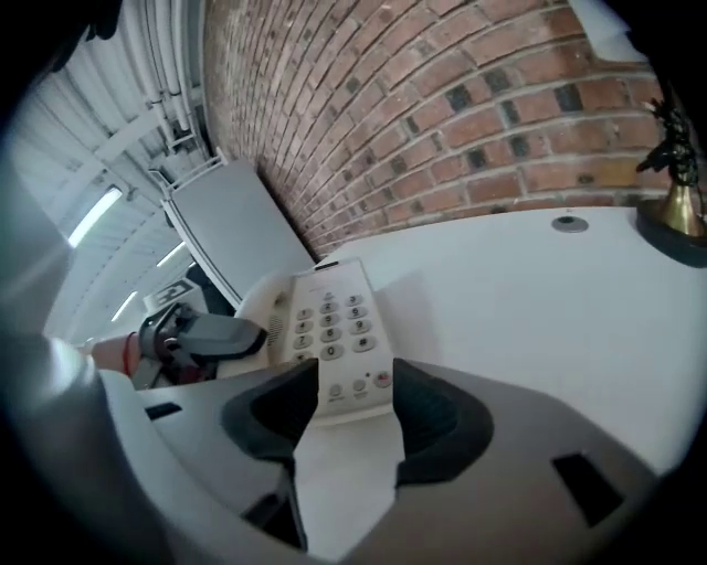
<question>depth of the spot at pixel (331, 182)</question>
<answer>55.0 cm</answer>
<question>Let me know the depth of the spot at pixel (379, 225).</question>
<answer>53.6 cm</answer>
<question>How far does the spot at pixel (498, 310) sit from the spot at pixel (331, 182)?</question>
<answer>61.0 cm</answer>
